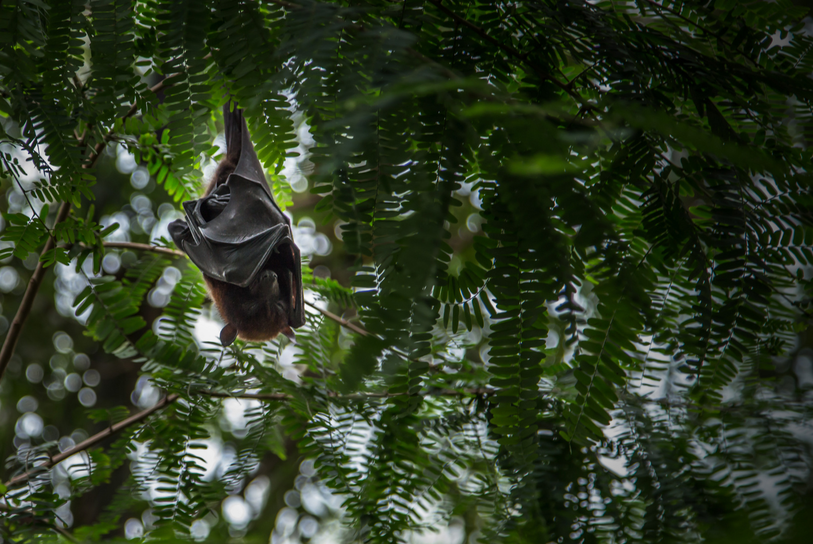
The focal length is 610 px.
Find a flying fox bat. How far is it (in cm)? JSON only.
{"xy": [244, 245], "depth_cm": 65.6}
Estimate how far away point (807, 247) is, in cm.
48.1
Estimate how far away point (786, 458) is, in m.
0.404
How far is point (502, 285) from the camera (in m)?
0.428
